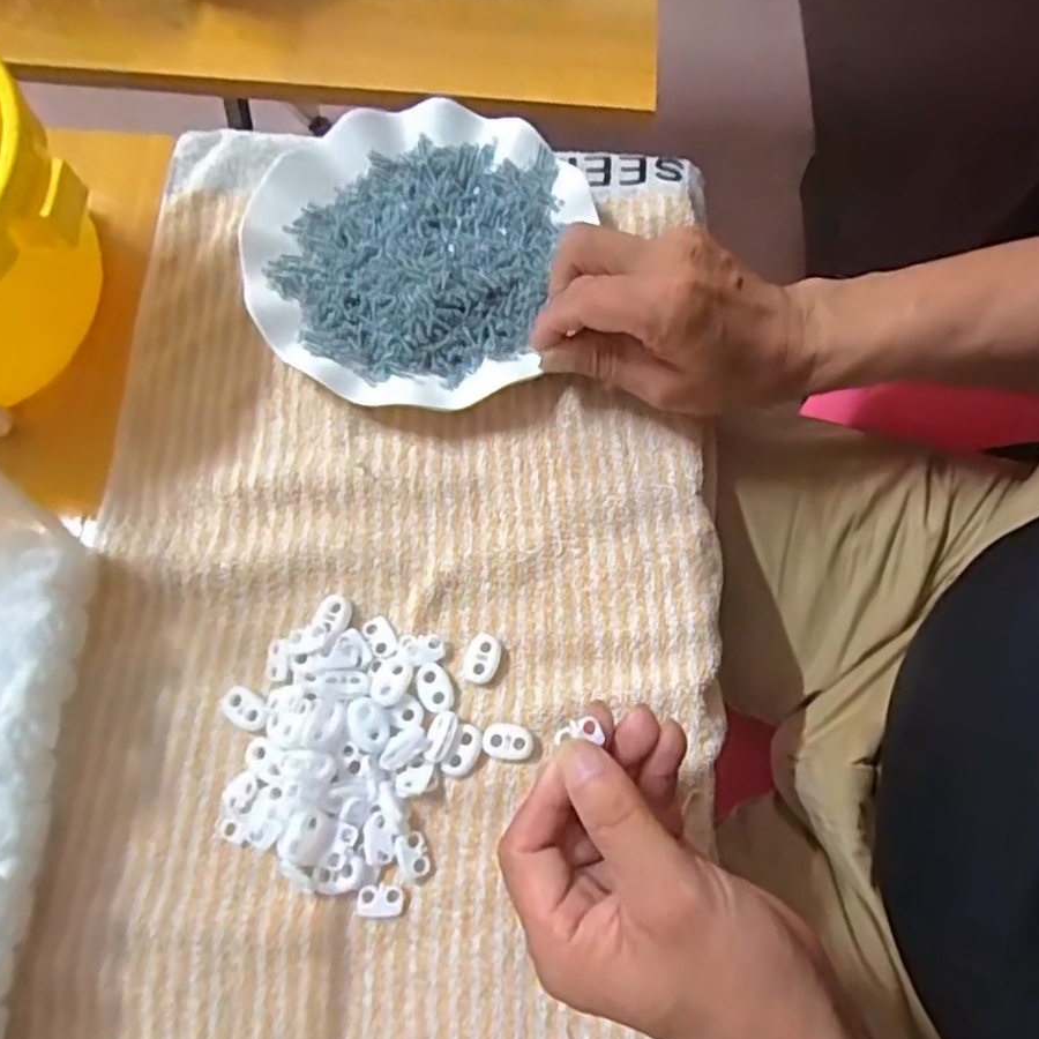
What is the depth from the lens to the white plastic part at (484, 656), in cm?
34.7
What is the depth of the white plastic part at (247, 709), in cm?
33.6
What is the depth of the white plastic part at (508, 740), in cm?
33.4
